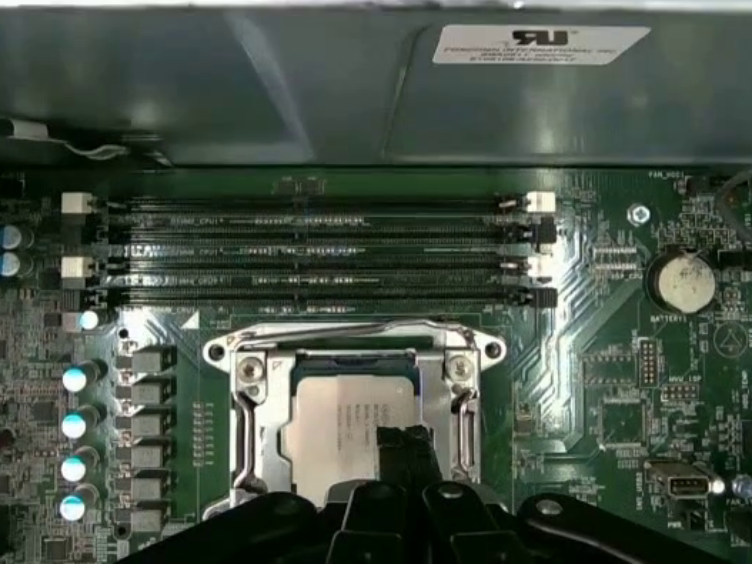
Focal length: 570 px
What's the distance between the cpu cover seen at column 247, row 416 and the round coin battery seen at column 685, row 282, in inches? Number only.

6.1

